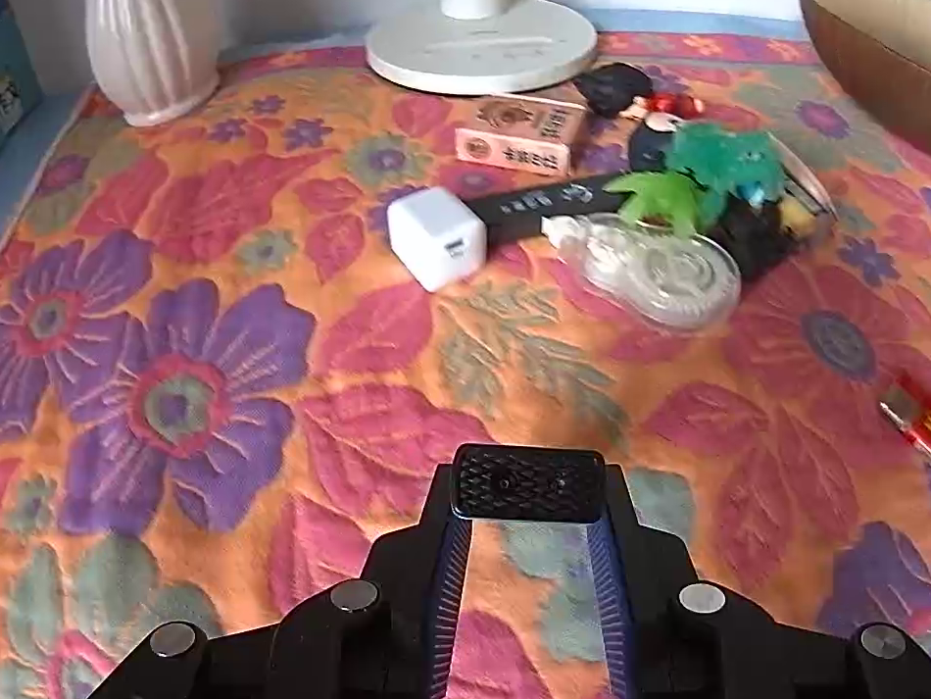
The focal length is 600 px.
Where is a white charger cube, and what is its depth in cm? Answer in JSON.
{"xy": [435, 236], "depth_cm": 21.2}
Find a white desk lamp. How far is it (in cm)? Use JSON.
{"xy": [484, 37], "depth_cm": 36.1}
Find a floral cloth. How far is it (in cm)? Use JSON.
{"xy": [190, 386], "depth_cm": 19.1}
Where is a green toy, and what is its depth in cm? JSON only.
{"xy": [740, 166], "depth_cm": 22.9}
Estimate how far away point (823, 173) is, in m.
0.297
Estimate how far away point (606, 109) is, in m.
0.311
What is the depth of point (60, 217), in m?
0.256
